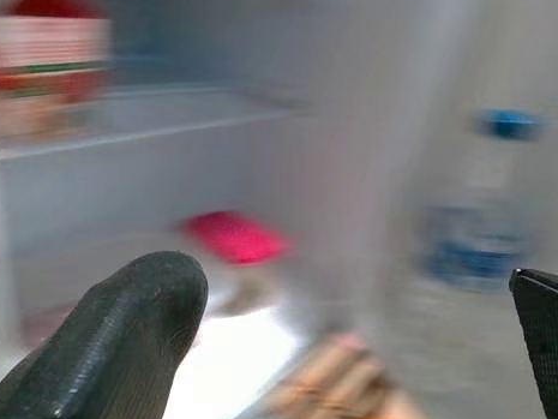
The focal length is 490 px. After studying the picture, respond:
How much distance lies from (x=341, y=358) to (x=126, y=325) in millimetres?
432

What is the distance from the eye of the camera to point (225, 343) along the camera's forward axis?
440mm

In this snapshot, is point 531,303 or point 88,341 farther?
point 531,303

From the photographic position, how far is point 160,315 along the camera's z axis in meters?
0.080

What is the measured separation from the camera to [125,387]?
68mm

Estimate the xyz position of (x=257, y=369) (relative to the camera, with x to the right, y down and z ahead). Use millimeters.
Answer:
(-18, 139, 424)

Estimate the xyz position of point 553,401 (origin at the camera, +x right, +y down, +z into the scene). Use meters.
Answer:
(0.048, 0.033, 0.080)

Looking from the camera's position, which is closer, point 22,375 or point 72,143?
point 22,375

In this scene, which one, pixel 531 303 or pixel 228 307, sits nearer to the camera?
pixel 531 303

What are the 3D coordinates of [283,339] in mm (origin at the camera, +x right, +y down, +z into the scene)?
(5, 124, 462)

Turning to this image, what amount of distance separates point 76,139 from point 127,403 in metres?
0.266

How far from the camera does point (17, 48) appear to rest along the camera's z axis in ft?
0.862

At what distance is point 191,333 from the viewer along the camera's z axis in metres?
0.095

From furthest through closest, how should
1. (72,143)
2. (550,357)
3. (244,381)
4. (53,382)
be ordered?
(244,381)
(72,143)
(550,357)
(53,382)

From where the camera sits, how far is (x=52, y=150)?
11.49 inches

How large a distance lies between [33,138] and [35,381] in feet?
0.833

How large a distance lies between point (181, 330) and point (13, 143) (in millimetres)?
238

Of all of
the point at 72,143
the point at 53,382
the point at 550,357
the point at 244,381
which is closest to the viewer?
the point at 53,382

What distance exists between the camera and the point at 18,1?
267mm

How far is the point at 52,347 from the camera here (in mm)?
65

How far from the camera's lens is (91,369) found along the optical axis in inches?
2.43

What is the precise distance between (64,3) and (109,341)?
0.885 feet
